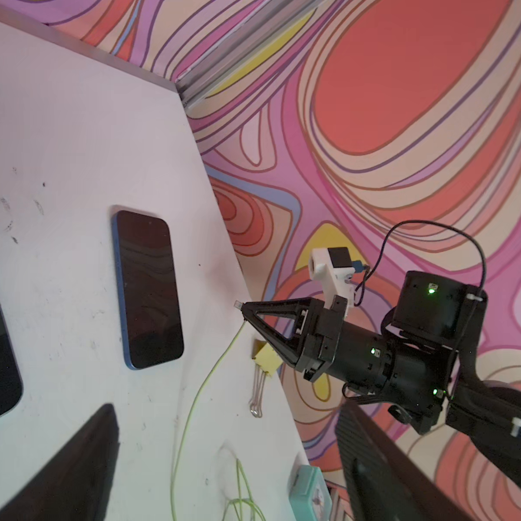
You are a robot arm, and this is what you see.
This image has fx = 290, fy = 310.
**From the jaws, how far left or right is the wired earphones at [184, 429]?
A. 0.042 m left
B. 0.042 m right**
A. 0.042 m left

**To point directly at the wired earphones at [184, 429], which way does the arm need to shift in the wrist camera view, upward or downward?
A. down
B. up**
A. down

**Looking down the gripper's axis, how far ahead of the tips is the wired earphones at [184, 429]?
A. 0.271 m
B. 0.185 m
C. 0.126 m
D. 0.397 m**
C. 0.126 m

